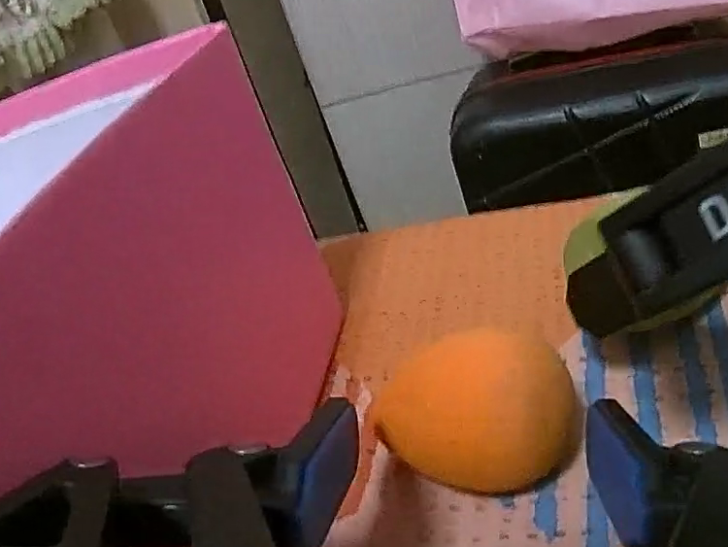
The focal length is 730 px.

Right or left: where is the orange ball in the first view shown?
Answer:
Right.
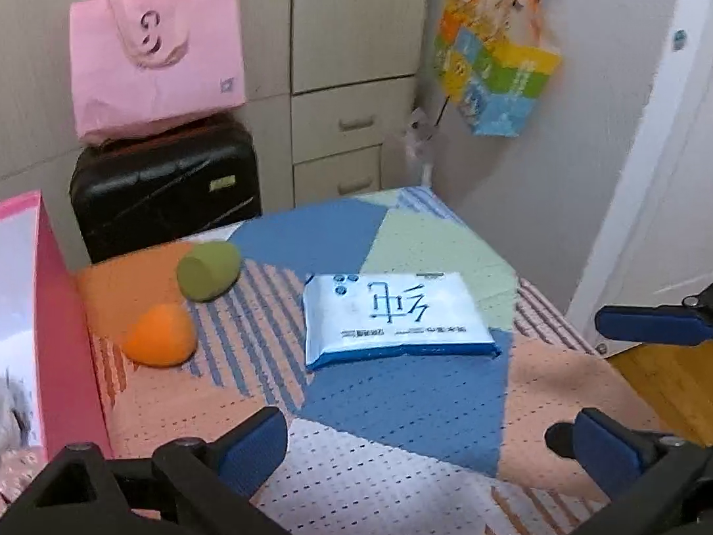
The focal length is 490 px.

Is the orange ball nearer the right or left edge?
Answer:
Left.
